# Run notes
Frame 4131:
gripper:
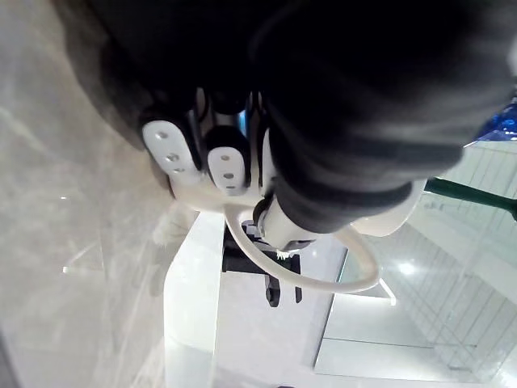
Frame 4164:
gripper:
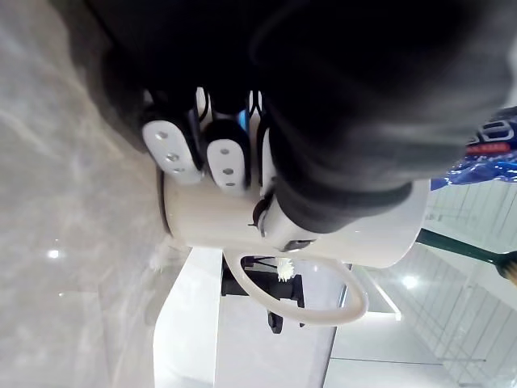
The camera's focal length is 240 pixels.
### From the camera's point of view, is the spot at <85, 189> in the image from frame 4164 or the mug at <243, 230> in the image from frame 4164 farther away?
mug at <243, 230> in the image from frame 4164

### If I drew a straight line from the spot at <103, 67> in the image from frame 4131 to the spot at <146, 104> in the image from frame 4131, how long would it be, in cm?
2.4

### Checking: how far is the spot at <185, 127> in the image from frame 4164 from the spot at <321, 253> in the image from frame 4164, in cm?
10.5

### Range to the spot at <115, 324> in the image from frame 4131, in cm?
7.8

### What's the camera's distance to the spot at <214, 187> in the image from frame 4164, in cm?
13.4

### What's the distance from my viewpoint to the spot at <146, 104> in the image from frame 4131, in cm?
9.0

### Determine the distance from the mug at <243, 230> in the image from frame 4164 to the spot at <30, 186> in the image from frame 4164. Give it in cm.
9.8

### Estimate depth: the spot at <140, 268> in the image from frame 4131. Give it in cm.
9.2

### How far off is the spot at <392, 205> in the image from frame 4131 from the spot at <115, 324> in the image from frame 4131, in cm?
9.2

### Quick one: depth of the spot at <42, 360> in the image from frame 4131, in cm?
5.0

